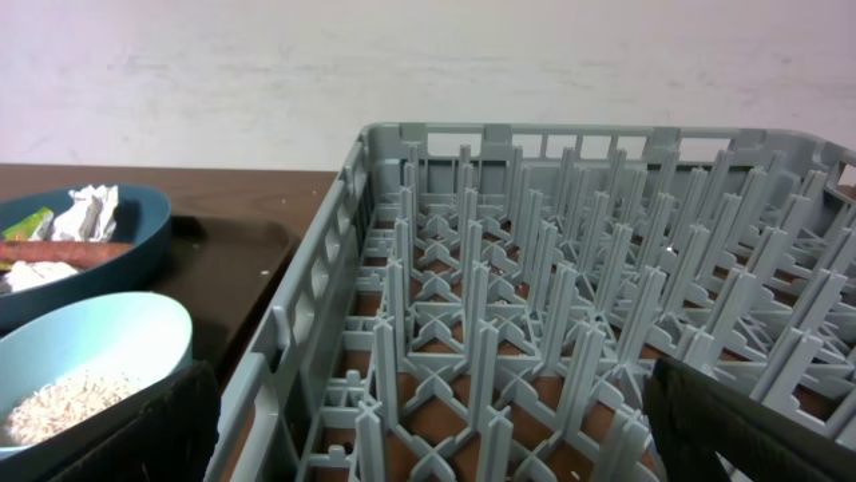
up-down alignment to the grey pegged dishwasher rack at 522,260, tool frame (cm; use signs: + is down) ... 11
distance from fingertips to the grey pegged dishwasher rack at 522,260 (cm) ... 31
